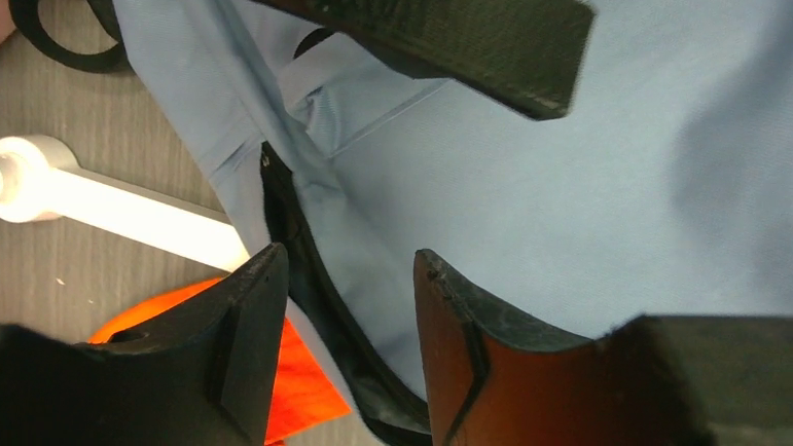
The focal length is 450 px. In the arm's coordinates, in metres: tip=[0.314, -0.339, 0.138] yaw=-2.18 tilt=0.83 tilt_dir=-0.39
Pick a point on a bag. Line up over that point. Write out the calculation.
Bag: at (606, 212)
Going straight down, the gripper lands at: (383, 229)
Offset right in the picture ≈ 0.095 m
Offset up in the picture ≈ 0.012 m
Picture right, in the arm's axes = (cos(yaw), sin(yaw)) = (cos(-2.18), sin(-2.18)) = (-0.572, -0.820)
Picture up, in the arm's axes = (-sin(yaw), cos(yaw)) = (0.820, -0.572)
Move = offset right × picture right + offset up × picture up = 0.095 × (-0.572, -0.820) + 0.012 × (0.820, -0.572) = (-0.044, -0.085) m
Goal = tip + move = (0.314, -0.339) + (-0.044, -0.085) = (0.270, -0.424) m
Length of the move = √((-0.044)² + (-0.085)²) = 0.096 m
Already lined up (within 0.02 m)? 0.096 ≥ 0.02, so no
